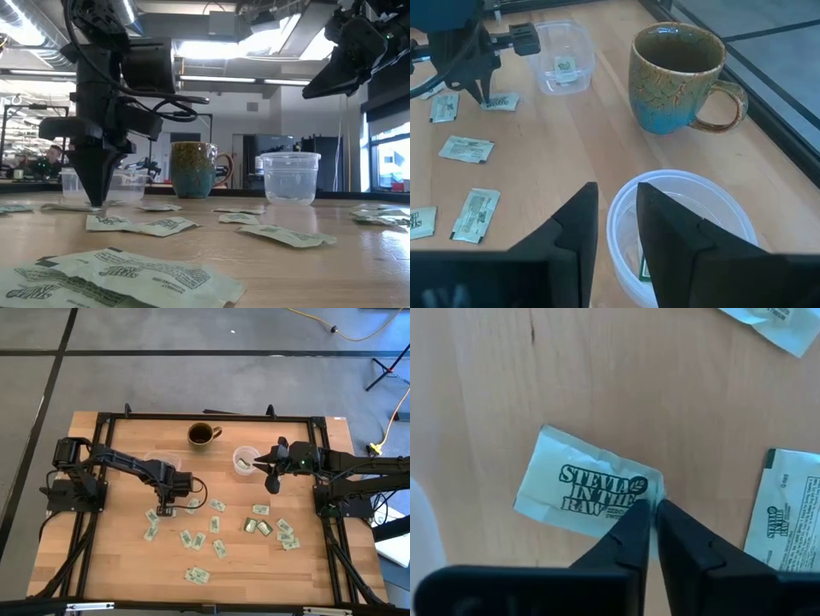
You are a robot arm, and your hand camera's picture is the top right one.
(1) Compute the displacement from the fingertips to the round cup seen at (712, 203) in the end-effector frame.
Solution: 3.6 inches to the right, 2.5 inches down and 4.0 inches forward
